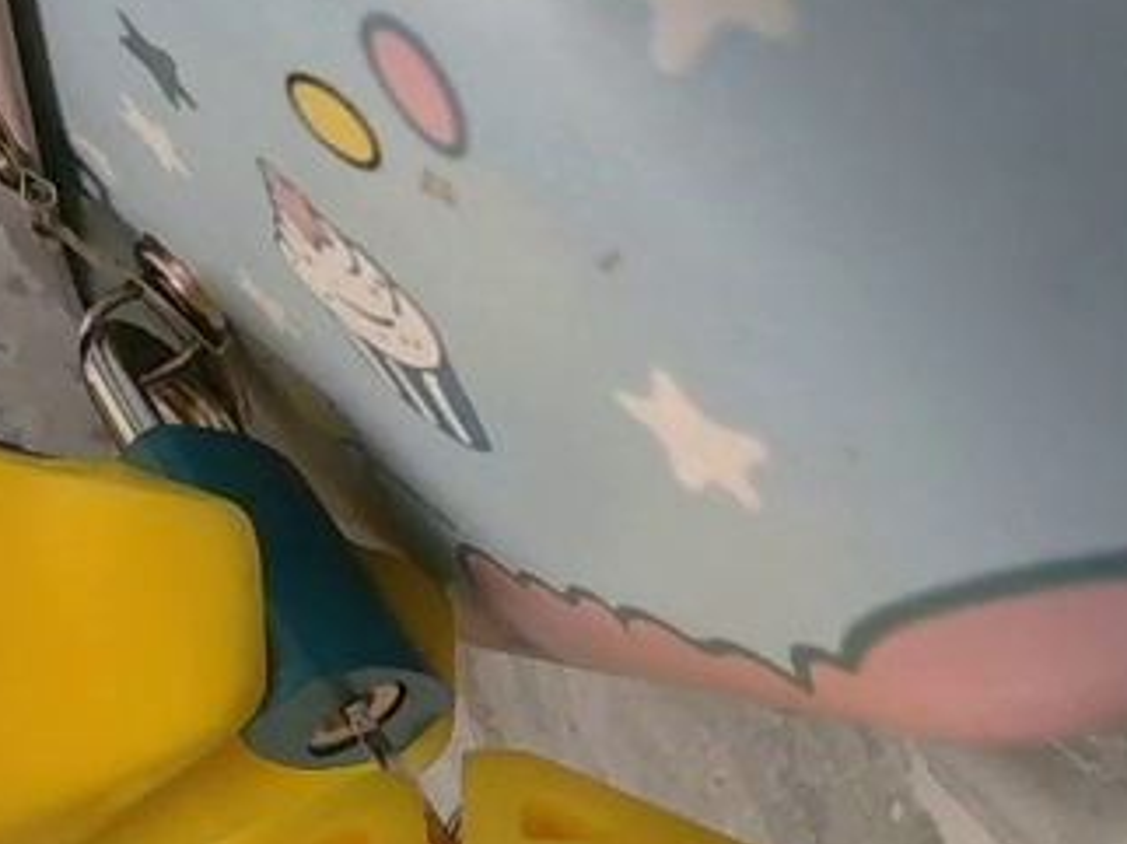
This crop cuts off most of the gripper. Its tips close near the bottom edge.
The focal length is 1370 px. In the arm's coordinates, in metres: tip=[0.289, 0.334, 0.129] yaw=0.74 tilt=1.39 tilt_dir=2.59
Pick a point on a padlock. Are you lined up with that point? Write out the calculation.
Padlock: pixel (358, 695)
Going straight down, the gripper lands at: (443, 831)
Offset right in the image ≈ -0.001 m
Offset up in the image ≈ 0.009 m
Image right, in the arm's axes = (cos(yaw), sin(yaw)) = (cos(0.74), sin(0.74)) = (0.738, 0.674)
Image up, in the arm's axes = (-sin(yaw), cos(yaw)) = (-0.674, 0.738)
Move = offset right · image right + offset up · image up = -0.001 · (0.738, 0.674) + 0.009 · (-0.674, 0.738) = (-0.007, 0.006) m
Goal = tip + move = (0.289, 0.334) + (-0.007, 0.006) = (0.282, 0.340) m
Distance to move = √((-0.007)² + 0.006²) = 0.009 m
Lined up (within 0.02 m)? 0.009 < 0.02, so yes
